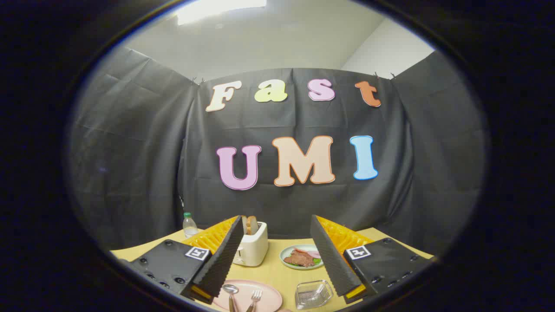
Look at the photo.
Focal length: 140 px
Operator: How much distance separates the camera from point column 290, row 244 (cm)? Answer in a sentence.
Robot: From the lens, point column 290, row 244 is about 58.8 centimetres away.
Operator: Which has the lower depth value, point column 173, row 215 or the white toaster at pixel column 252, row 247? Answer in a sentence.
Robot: Comparing how far point column 173, row 215 and the white toaster at pixel column 252, row 247 are from the camera, the nearer is the white toaster at pixel column 252, row 247.
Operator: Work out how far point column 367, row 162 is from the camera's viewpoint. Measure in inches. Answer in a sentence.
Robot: The distance between the lens and point column 367, row 162 is 27.6 inches.
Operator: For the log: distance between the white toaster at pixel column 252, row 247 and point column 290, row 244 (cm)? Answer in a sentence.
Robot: As the crow flies, the white toaster at pixel column 252, row 247 to point column 290, row 244 is 28.9 centimetres.
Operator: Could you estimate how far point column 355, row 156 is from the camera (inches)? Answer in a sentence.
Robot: From the viewpoint of this photo, point column 355, row 156 is 28.5 inches away.
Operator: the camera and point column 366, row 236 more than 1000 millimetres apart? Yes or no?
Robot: No
